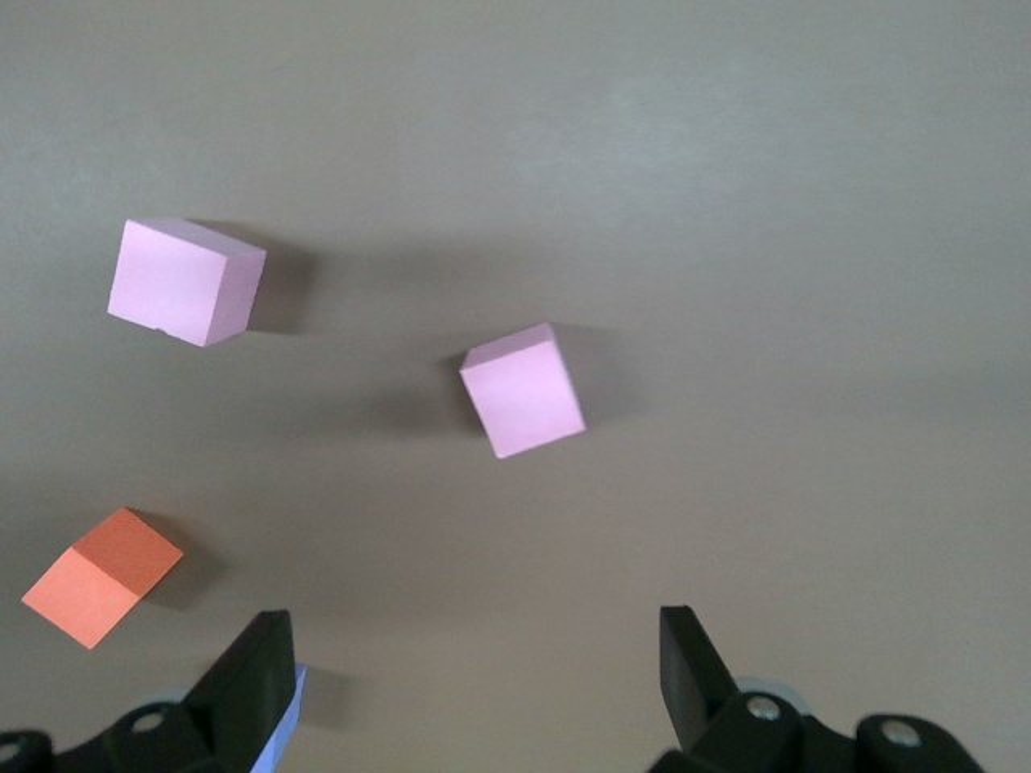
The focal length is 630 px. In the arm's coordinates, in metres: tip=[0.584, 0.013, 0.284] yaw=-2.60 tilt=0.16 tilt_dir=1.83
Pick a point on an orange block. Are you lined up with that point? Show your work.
Orange block: at (108, 570)
Spot straight below the gripper: (515, 385)
Gap right in the image ≈ -0.289 m
Gap up in the image ≈ -0.138 m
Image right, in the arm's axes = (cos(yaw), sin(yaw)) = (cos(-2.60), sin(-2.60)) = (-0.857, -0.516)
Image up, in the arm's axes = (-sin(yaw), cos(yaw)) = (0.516, -0.857)
Move = gap right × image right + gap up × image up = -0.289 × (-0.857, -0.516) + (-0.138) × (0.516, -0.857) = (0.176, 0.267) m
Target = tip + move = (0.584, 0.013) + (0.176, 0.267) = (0.760, 0.280) m
Length of the move = √(0.176² + 0.267²) = 0.320 m
Lined up (within 0.02 m)? 0.320 ≥ 0.02, so no
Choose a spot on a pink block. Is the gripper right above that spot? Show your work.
Pink block: at (187, 277)
Spot straight below the gripper: (515, 385)
Gap right in the image ≈ -0.196 m
Gap up in the image ≈ 0.068 m
Image right, in the arm's axes = (cos(yaw), sin(yaw)) = (cos(-2.60), sin(-2.60)) = (-0.857, -0.516)
Image up, in the arm's axes = (-sin(yaw), cos(yaw)) = (0.516, -0.857)
Move = gap right × image right + gap up × image up = -0.196 × (-0.857, -0.516) + 0.068 × (0.516, -0.857) = (0.203, 0.043) m
Target = tip + move = (0.584, 0.013) + (0.203, 0.043) = (0.787, 0.056) m
Length of the move = √(0.203² + 0.043²) = 0.208 m
Lined up (within 0.02 m)? 0.208 ≥ 0.02, so no
